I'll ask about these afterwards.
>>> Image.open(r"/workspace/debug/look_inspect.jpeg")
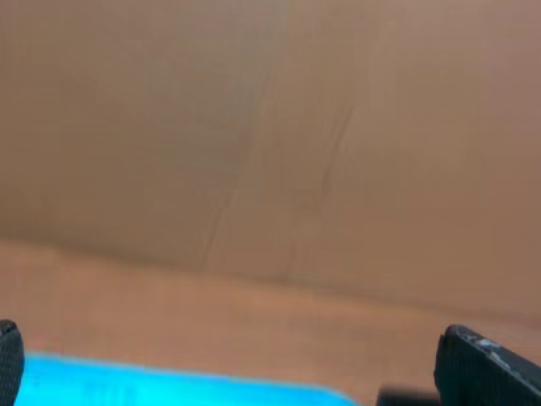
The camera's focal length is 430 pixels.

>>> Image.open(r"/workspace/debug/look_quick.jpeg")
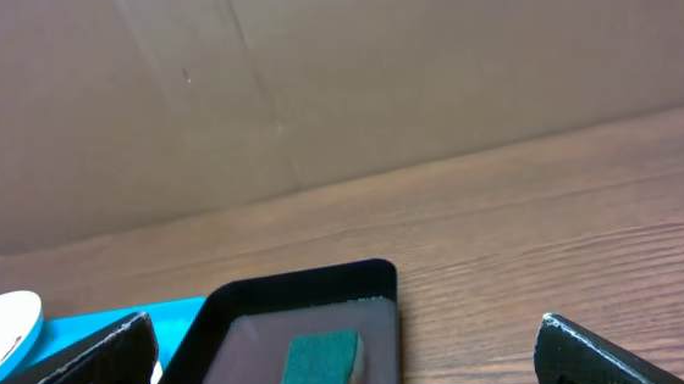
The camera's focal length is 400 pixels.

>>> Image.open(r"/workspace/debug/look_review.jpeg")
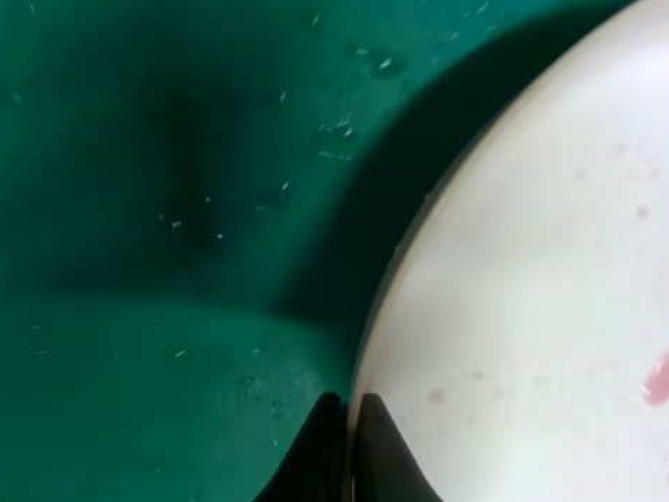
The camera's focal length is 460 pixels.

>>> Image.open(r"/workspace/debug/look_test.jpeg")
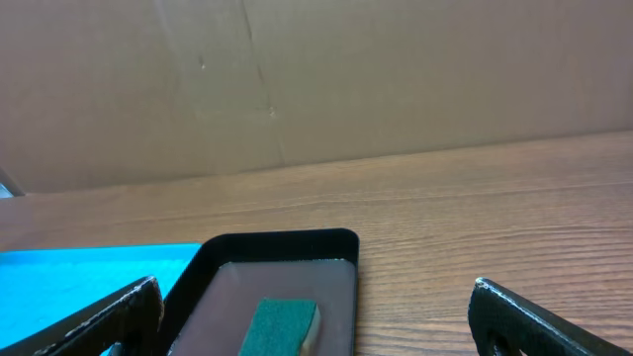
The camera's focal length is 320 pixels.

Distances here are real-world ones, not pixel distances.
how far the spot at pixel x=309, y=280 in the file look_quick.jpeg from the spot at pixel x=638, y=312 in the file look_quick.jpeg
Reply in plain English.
Roughly 10.3 inches.
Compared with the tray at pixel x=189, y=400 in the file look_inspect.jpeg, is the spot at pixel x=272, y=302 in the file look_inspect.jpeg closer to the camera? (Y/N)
N
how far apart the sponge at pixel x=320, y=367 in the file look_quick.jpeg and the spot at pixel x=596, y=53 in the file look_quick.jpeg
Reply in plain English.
Just about 21.0 inches.
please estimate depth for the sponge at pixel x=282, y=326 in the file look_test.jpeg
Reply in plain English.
10.6 inches, roughly.
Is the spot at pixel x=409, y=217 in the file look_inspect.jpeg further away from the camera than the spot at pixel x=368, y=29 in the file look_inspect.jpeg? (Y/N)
Y
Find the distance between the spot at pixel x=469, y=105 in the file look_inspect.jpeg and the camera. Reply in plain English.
The spot at pixel x=469, y=105 in the file look_inspect.jpeg sits about 27.2 inches away.
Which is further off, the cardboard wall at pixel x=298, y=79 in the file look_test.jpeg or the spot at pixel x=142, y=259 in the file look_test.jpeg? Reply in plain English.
The cardboard wall at pixel x=298, y=79 in the file look_test.jpeg is further.
